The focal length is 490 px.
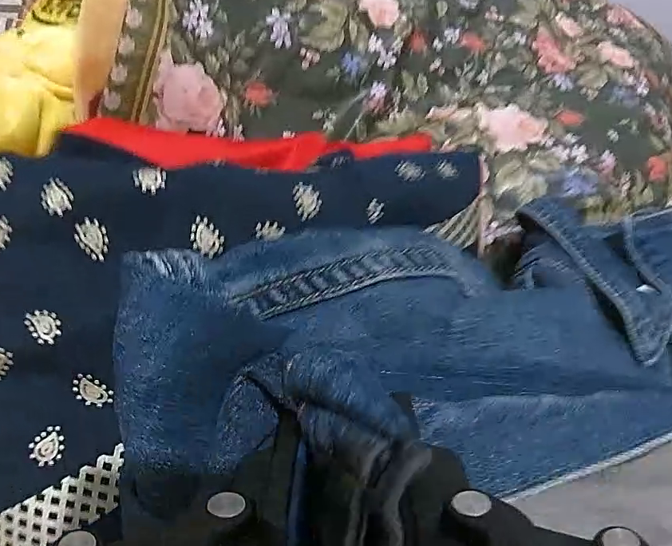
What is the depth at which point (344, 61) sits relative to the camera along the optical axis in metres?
0.338

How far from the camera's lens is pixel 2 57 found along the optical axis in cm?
24.9

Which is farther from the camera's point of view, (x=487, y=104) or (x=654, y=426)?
(x=487, y=104)

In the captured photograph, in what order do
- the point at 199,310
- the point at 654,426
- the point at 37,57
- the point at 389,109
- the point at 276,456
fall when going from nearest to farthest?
the point at 276,456
the point at 199,310
the point at 654,426
the point at 37,57
the point at 389,109

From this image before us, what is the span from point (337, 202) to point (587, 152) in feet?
0.854

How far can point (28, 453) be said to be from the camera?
0.358 ft

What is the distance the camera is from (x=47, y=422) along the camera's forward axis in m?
0.113

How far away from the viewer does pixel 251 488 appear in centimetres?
8.3

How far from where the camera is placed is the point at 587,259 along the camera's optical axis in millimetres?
220

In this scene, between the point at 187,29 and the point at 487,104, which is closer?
the point at 187,29

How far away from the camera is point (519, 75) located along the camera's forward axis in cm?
38.4

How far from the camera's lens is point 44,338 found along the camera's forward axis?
0.385 ft

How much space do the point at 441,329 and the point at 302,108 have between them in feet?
0.800

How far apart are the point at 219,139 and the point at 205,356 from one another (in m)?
0.196

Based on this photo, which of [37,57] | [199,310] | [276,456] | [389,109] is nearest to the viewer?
[276,456]

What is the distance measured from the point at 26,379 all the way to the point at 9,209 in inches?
1.98

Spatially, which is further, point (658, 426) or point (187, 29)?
point (187, 29)

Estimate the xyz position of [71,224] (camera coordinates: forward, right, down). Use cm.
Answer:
(12.6, -7.6, -1.4)

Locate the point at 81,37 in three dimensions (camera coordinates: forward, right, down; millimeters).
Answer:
(261, -165, -154)

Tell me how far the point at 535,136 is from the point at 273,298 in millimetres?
288

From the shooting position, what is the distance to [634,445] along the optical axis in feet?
0.480

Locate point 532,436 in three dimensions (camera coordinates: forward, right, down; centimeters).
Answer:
(13.8, 6.1, 5.1)

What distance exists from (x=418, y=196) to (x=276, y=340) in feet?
0.269
